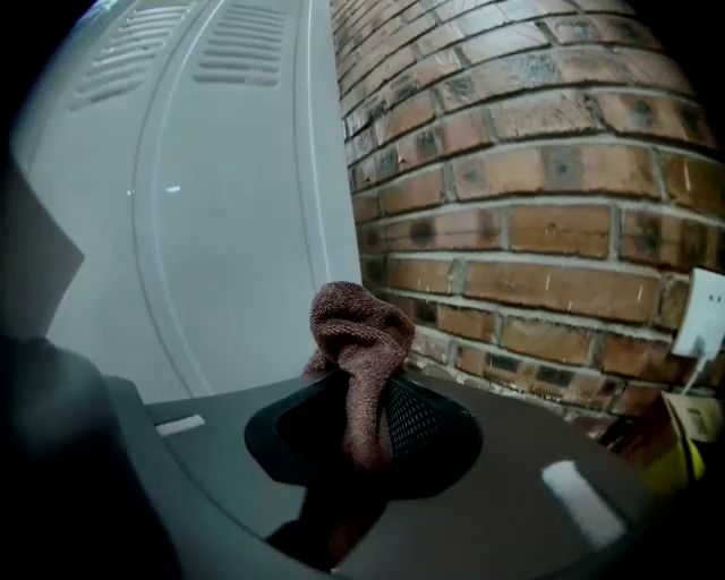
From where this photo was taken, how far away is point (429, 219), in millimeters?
It's 214 millimeters away.
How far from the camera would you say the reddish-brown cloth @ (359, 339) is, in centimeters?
The reddish-brown cloth @ (359, 339) sits about 9.7 centimeters away.
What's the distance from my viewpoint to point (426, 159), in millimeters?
Roughly 189 millimeters from the viewpoint.
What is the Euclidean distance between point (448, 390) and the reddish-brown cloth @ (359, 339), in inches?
I get 2.1 inches.
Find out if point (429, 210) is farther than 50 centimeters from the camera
Nope
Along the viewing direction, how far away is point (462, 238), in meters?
Approximately 0.191 meters.
